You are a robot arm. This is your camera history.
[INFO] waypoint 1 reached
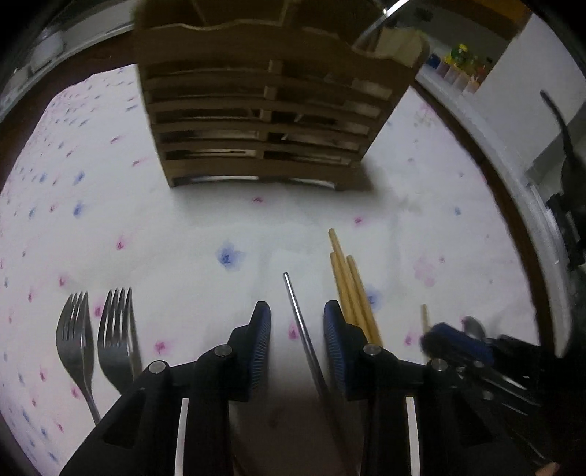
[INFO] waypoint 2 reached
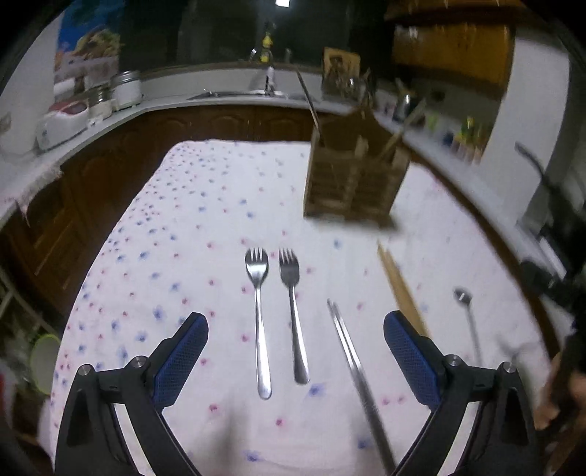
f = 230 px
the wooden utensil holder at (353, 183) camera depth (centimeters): 32.6
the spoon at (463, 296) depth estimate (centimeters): 27.2
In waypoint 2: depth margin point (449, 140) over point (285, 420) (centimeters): 88.3
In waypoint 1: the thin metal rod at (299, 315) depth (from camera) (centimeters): 12.9
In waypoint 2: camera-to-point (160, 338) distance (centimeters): 19.3
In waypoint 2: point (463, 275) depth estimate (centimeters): 30.6
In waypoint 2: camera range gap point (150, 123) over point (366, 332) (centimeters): 82.2
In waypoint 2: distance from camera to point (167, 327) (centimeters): 20.4
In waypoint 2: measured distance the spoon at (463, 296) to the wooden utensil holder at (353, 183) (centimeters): 24.7
